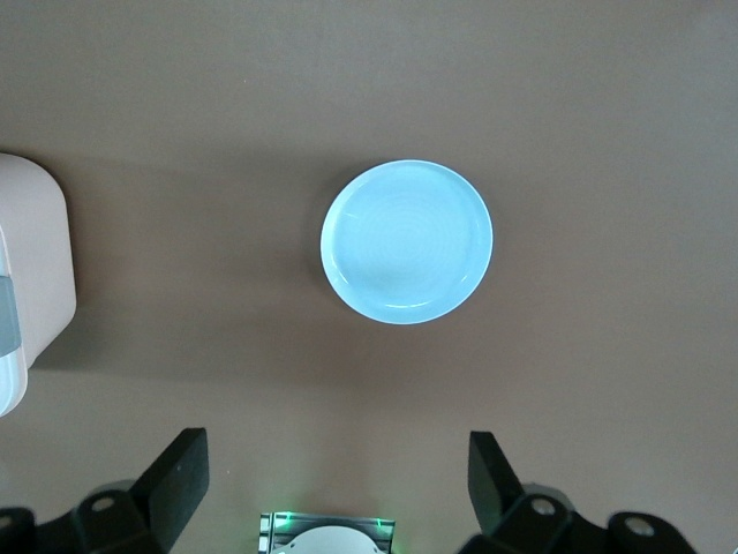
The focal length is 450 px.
**Question:** Could you check which is nearer to the camera, the light blue plate or the white lidded box? Format: JSON
**Answer:** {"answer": "white lidded box"}

**Question:** Let's figure out how wide the light blue plate is. Use centimetres. Format: JSON
**Answer:** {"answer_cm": 18.5}

